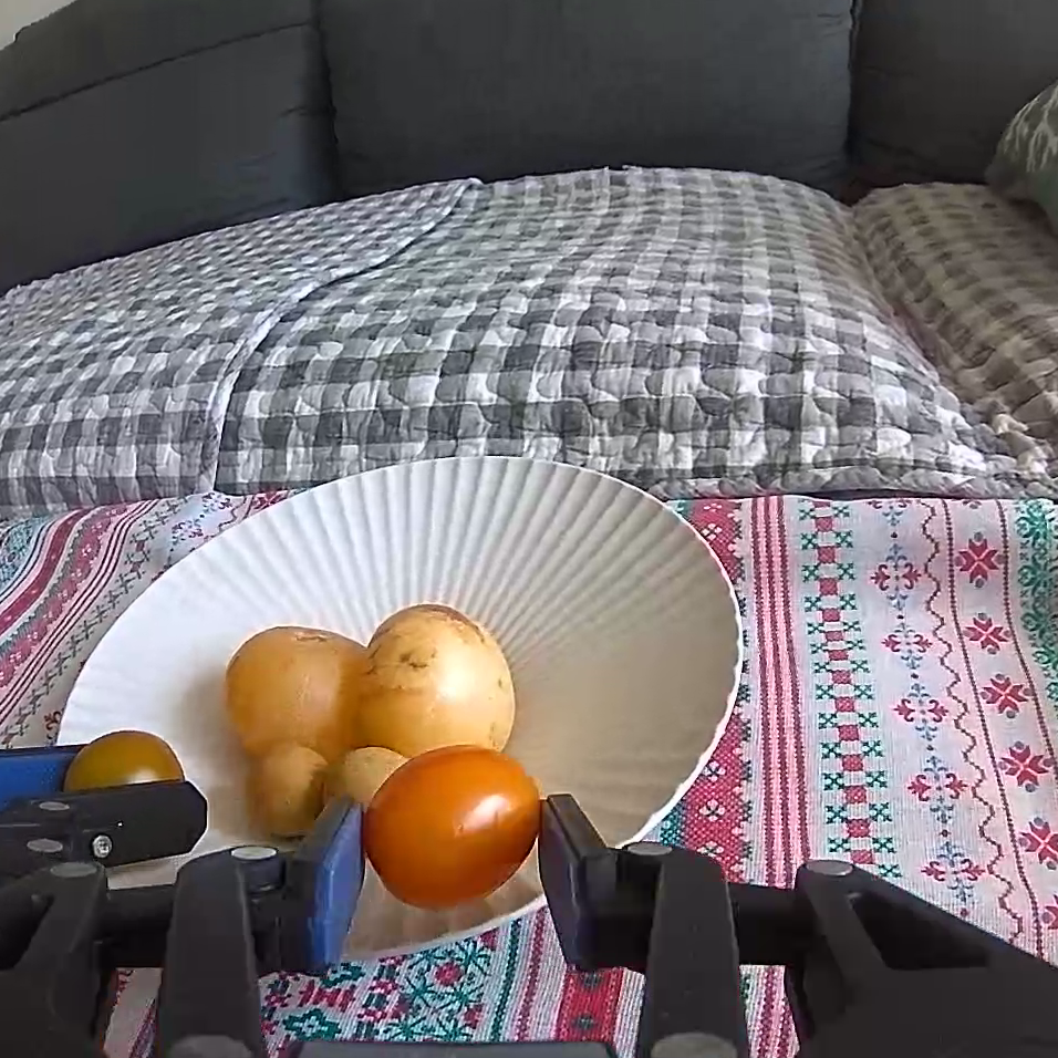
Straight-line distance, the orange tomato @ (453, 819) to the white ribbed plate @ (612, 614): fourteen centimetres.
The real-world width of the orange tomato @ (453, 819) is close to three centimetres.
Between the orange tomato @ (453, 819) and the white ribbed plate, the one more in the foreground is the orange tomato.
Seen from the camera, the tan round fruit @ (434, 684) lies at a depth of twenty-one centimetres.
